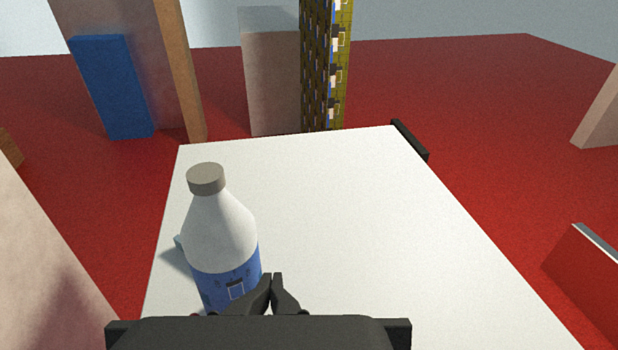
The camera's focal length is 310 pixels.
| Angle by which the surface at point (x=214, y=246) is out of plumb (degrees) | 27 |
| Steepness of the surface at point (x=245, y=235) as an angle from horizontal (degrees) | 64 |
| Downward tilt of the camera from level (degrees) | 38 |
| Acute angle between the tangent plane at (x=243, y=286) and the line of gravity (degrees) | 0 |
